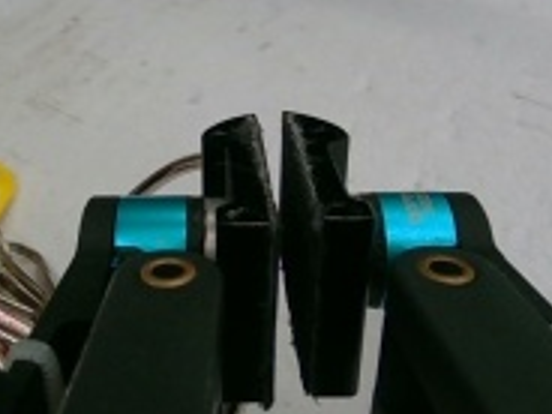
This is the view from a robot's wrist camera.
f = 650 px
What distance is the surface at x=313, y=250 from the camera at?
about 8.9 centimetres
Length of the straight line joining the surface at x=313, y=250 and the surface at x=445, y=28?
about 15.2 centimetres
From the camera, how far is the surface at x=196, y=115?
about 21.0 centimetres
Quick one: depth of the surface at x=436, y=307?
about 7.1 centimetres
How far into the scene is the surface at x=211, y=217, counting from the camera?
about 9.1 centimetres
